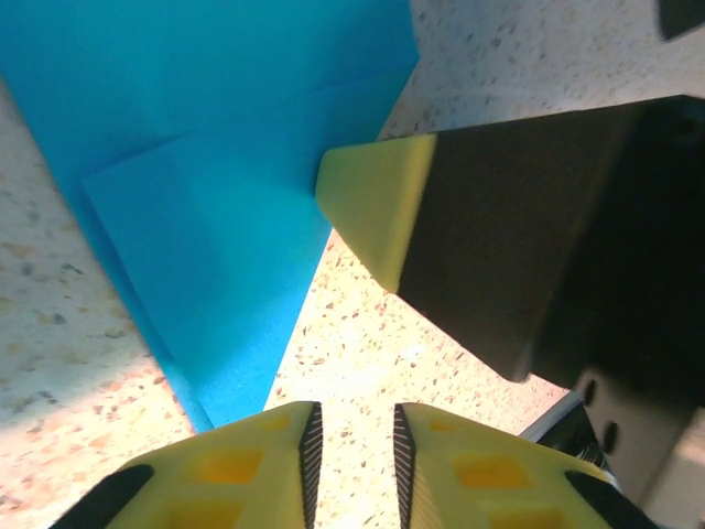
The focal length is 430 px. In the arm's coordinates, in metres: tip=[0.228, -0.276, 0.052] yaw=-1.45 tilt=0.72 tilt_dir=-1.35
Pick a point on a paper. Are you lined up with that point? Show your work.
Paper: at (220, 164)
Going straight down, the gripper lands at: (260, 339)
Error right in the image ≈ -0.005 m
Error up in the image ≈ 0.050 m
Image right, in the arm's axes = (cos(yaw), sin(yaw)) = (cos(-1.45), sin(-1.45)) = (0.121, -0.993)
Image up, in the arm's axes = (-sin(yaw), cos(yaw)) = (0.993, 0.121)
Move = error right * image right + error up * image up = -0.005 * (0.121, -0.993) + 0.050 * (0.993, 0.121) = (0.049, 0.011) m
New position = tip + move = (0.228, -0.276) + (0.049, 0.011) = (0.277, -0.265) m
Length of the move = sqrt(0.049^2 + 0.011^2) = 0.050 m
Lined up (within 0.02 m)? 0.050 >= 0.02, so no
